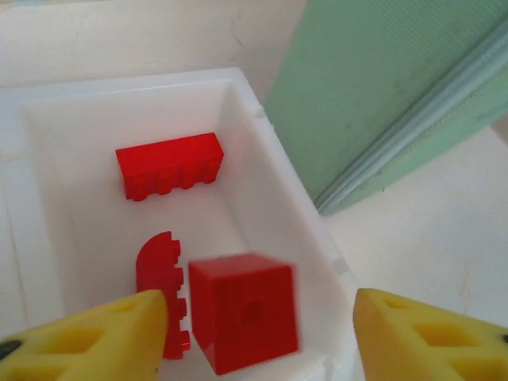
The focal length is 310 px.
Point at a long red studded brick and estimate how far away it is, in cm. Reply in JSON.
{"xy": [168, 165], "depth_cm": 19.0}
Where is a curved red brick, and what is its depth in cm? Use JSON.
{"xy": [160, 263], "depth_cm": 15.8}
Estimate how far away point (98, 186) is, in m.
0.200
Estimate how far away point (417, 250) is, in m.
0.256
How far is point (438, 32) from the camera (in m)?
0.119
